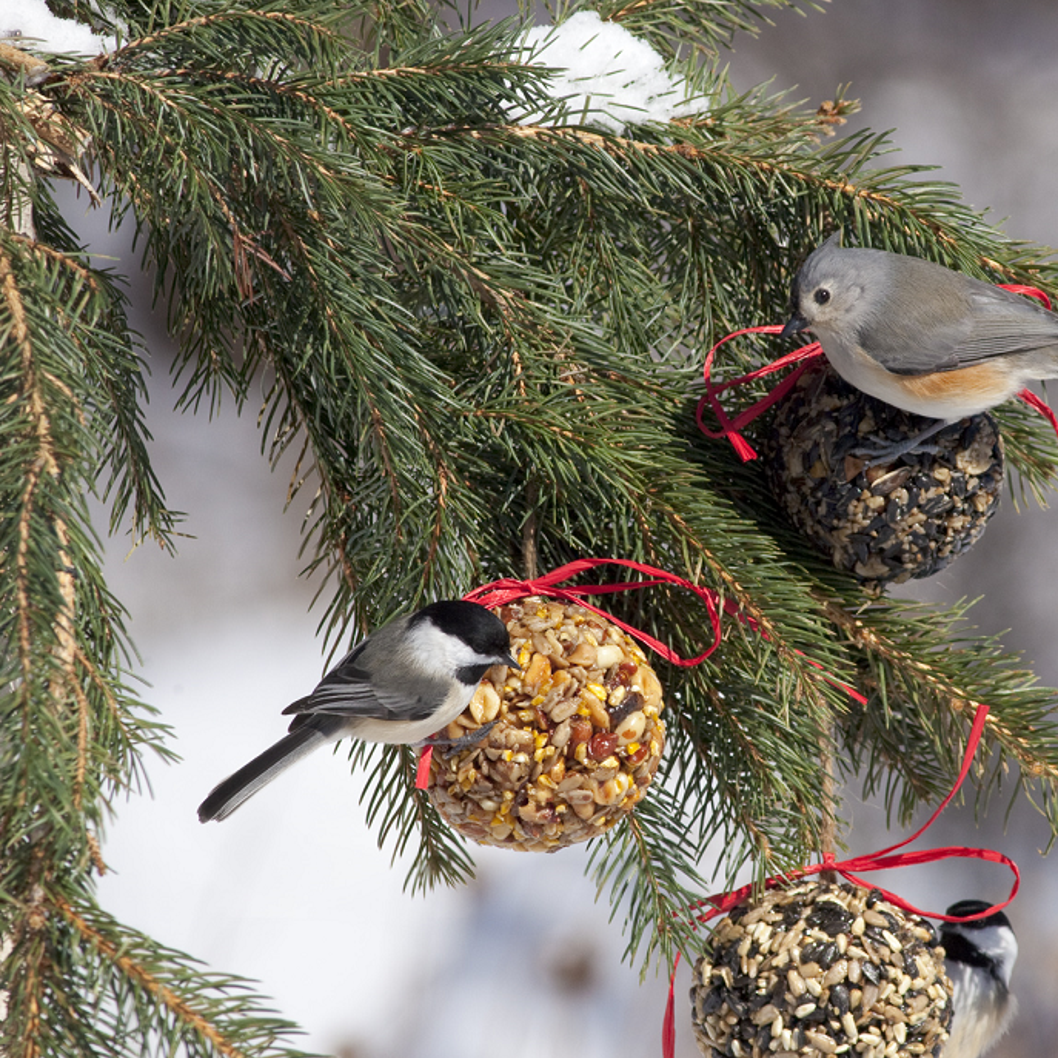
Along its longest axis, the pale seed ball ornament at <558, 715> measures 11 centimetres.
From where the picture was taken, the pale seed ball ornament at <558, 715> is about 63 centimetres away.
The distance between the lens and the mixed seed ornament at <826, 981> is 66 centimetres.
